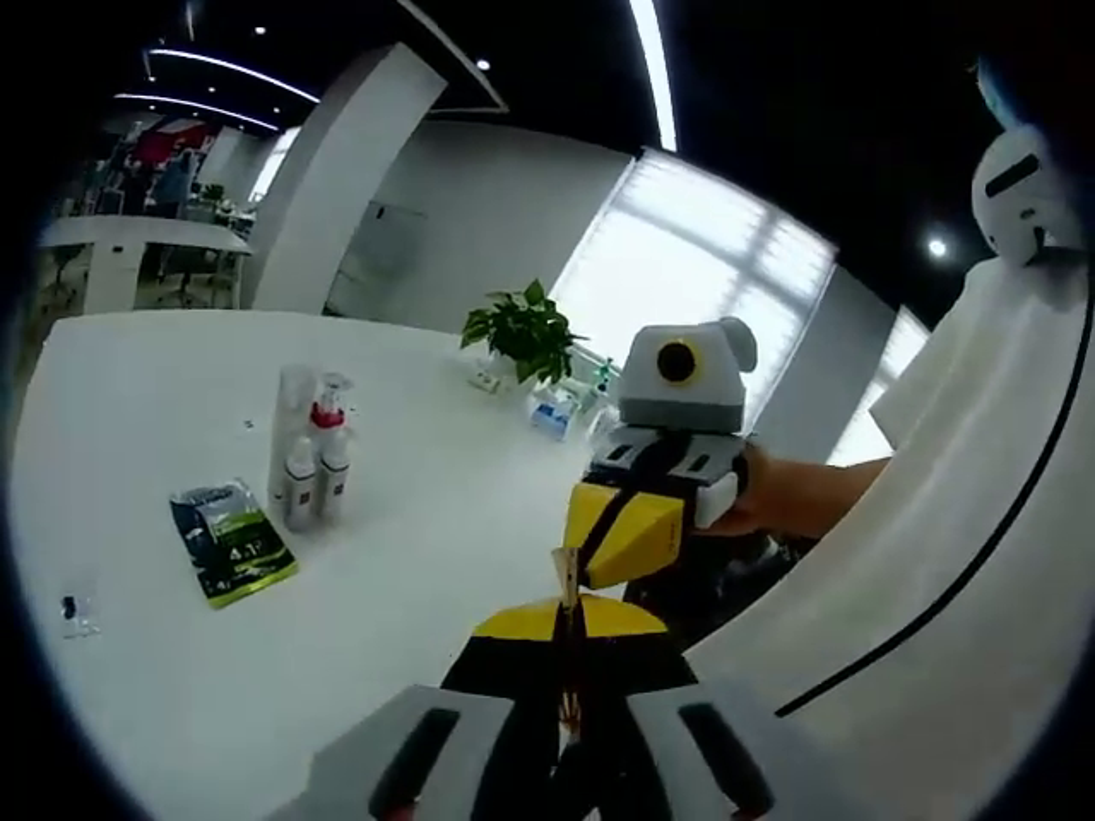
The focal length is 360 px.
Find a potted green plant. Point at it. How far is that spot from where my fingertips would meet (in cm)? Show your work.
Where the fingertips would meet: at (556, 572), depth ≈ 12.4 cm
Potted green plant: at (522, 325), depth ≈ 102.7 cm
Ahead = object depth − fingertip depth = 102.7 − 12.4 = 90.3 cm
Right of the fingertips ≈ -11.8 cm
Down from the fingertips ≈ -36.5 cm
Total distance = √(ahead² + right² + down²) = √(90.3² + (-11.8)² + (-36.5)²) = 98.1 cm
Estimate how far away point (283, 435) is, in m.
0.28
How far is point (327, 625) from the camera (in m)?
0.24
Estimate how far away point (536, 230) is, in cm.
243.4
